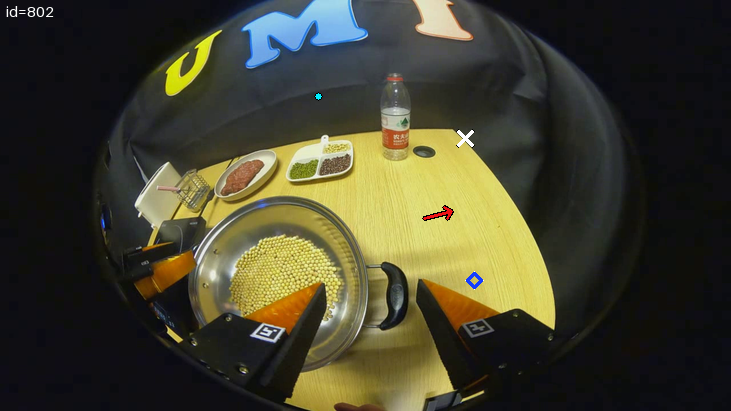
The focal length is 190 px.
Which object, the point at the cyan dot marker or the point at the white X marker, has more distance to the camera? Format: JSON {"estimate": "point at the white X marker"}
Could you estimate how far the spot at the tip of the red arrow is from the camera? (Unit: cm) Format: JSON {"estimate_cm": 28.2}
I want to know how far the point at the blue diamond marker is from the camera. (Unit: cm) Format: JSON {"estimate_cm": 19.8}
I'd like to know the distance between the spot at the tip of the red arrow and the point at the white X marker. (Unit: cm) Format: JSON {"estimate_cm": 38.4}
